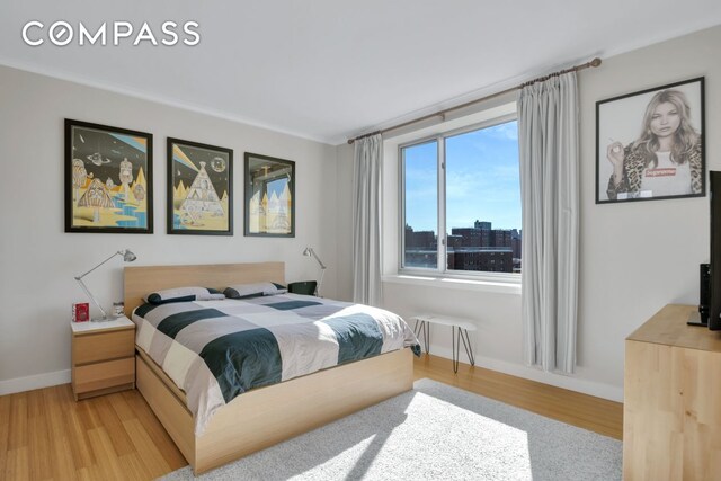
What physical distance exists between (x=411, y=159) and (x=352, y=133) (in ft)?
2.79

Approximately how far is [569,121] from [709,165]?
3.02ft

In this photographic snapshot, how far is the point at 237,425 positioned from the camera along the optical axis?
2014 mm

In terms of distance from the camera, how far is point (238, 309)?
10.0 ft

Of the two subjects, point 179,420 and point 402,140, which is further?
point 402,140

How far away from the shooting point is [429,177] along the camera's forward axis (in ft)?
14.7

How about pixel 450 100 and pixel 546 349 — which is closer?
pixel 546 349

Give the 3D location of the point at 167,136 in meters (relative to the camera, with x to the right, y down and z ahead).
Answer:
(-1.90, -1.02, 3.71)

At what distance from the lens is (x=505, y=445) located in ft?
7.11

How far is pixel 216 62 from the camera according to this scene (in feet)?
9.73

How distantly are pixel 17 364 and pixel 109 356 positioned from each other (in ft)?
2.51

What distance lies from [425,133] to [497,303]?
2.07m

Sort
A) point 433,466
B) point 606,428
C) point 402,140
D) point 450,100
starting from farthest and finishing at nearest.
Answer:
1. point 402,140
2. point 450,100
3. point 606,428
4. point 433,466

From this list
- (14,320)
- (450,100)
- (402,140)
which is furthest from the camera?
(402,140)

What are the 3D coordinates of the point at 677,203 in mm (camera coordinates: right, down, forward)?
(2131, -250, 2539)

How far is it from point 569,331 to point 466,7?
7.87ft

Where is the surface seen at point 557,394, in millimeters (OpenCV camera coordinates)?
(1519, 1192, 2920)

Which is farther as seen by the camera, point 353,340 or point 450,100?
point 450,100

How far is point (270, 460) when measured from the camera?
78.8 inches

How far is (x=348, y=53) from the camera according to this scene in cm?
283

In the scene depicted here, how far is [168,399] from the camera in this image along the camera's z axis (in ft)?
7.40

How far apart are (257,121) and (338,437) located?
11.3 ft

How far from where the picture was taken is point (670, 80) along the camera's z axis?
101 inches
